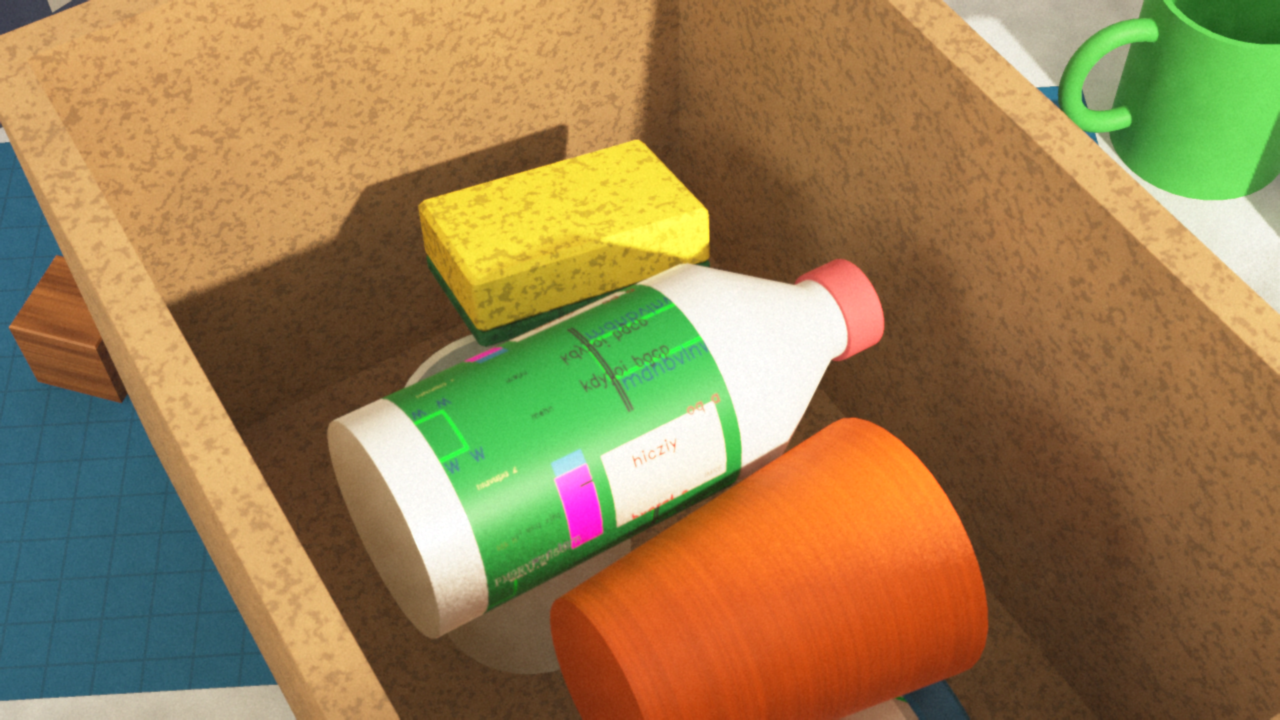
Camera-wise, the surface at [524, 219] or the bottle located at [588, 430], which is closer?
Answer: The bottle located at [588, 430].
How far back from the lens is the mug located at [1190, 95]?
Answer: Roughly 28 inches.
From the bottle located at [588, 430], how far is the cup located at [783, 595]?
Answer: Roughly 3 inches.
